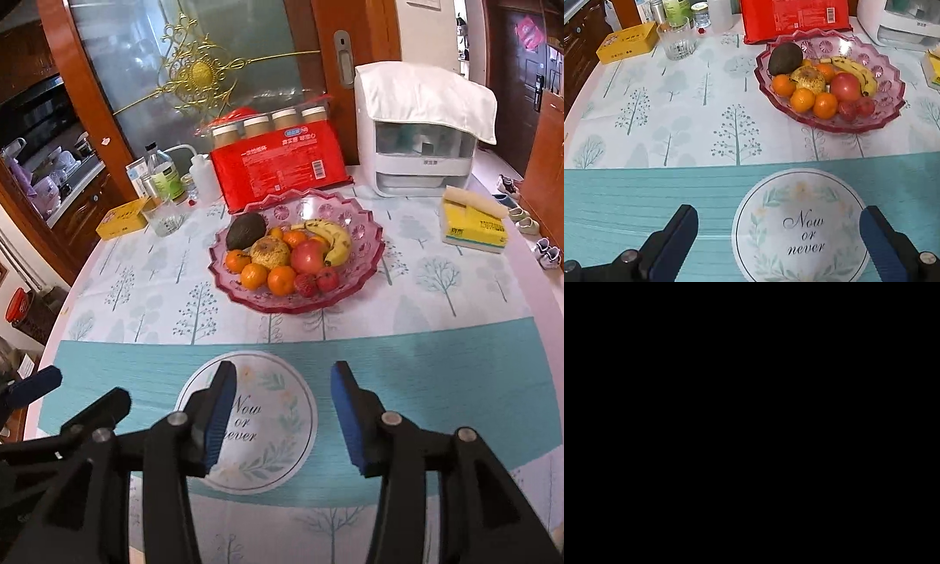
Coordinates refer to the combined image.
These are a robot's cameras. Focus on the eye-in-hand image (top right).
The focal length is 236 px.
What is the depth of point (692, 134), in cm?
40.2
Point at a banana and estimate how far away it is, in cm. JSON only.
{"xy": [858, 73], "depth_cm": 42.2}
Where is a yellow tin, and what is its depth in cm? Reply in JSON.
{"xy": [628, 42], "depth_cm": 50.6}
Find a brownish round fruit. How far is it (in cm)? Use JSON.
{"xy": [809, 79], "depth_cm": 39.0}
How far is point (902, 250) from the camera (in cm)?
7.4
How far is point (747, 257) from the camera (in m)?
0.299
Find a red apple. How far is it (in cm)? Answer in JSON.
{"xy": [844, 86], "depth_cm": 38.6}
